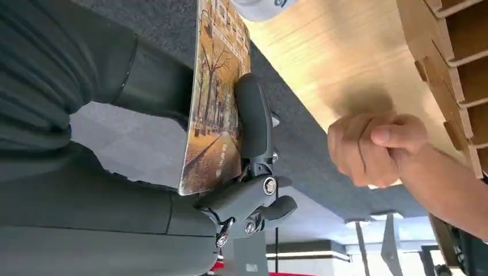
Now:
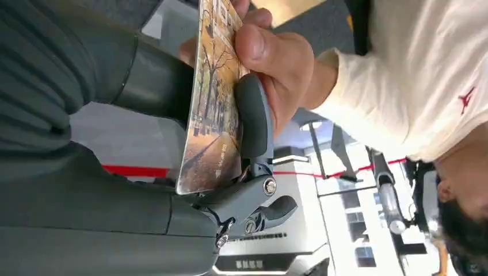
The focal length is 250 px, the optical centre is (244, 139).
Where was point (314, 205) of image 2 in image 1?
out of view
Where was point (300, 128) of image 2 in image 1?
[345, 225]
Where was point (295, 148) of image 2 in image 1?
[335, 243]
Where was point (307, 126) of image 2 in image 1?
[353, 223]
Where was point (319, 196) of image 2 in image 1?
out of view
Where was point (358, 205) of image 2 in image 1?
out of view
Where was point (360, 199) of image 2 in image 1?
out of view
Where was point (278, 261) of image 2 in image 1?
out of view
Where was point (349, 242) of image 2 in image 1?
out of view
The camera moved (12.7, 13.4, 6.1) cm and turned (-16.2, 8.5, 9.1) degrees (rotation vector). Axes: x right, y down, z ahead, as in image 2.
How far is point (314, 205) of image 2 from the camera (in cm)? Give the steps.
Match in image 1: out of view, so can't triangulate
Estimated depth ≈ 544.5 cm
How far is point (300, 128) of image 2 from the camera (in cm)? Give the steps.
Match in image 1: (345, 225)
Lens distortion: small
With the camera's turn undone = (345, 225) rotated by (16.2, -8.5, -9.1) degrees = (306, 137)
Disparity in y = 137 - 128 = 9 px, too small to triangulate
Estimated depth ≈ 416.1 cm
